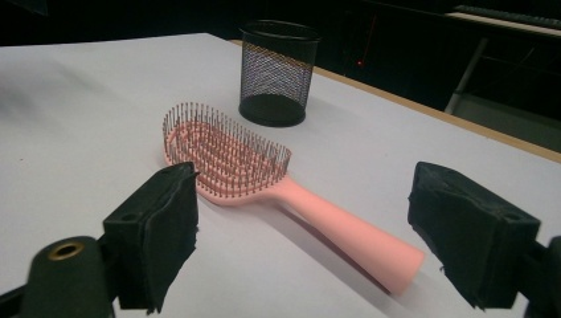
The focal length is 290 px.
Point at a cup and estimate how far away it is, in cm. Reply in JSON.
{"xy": [279, 43], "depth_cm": 28.0}
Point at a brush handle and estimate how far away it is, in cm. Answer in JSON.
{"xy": [384, 255], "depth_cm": 16.5}
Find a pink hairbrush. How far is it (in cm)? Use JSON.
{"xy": [240, 162], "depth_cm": 23.5}
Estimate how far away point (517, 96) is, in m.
1.415
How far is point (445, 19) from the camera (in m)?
0.974
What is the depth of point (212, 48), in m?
0.568
